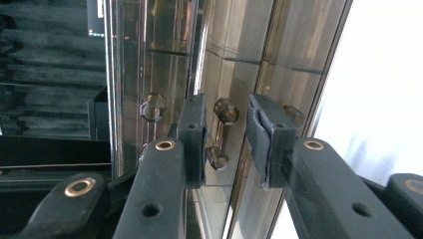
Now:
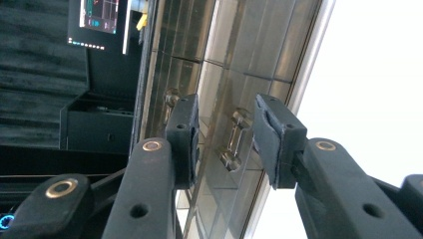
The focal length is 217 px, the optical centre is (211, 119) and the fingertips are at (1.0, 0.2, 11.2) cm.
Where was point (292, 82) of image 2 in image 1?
[324, 70]
